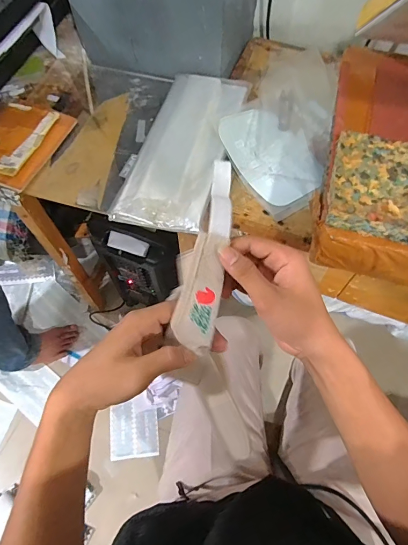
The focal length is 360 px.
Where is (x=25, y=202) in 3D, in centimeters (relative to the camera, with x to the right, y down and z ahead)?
(-37.5, -14.7, 76.6)

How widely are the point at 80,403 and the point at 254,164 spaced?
1.638ft

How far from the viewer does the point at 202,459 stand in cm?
54.8

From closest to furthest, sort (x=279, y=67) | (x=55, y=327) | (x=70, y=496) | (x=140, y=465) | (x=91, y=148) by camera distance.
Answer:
1. (x=70, y=496)
2. (x=91, y=148)
3. (x=279, y=67)
4. (x=140, y=465)
5. (x=55, y=327)

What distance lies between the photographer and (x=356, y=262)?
449 mm

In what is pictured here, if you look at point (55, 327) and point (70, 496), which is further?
point (55, 327)

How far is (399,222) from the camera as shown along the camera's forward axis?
1.312 ft

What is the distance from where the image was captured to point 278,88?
752 mm

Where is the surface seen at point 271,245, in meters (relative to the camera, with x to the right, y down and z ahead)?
(0.063, -0.025, 0.340)

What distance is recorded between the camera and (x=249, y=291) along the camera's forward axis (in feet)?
1.081

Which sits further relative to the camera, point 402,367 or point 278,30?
point 402,367

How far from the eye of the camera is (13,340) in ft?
3.425

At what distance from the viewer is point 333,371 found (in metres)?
0.334

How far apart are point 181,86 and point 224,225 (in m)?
0.502

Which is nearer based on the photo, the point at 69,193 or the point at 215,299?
the point at 215,299

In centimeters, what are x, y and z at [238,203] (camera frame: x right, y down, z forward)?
(5.8, -11.6, 61.6)

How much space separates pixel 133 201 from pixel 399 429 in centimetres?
46.6

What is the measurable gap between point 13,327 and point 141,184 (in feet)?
2.216

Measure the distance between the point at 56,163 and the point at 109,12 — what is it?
1.075 ft

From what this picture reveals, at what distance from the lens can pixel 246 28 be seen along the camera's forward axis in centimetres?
79.7

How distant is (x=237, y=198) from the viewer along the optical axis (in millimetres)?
620

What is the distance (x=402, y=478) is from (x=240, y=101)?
25.33 inches

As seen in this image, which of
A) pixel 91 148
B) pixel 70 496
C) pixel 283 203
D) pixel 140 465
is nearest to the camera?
pixel 70 496
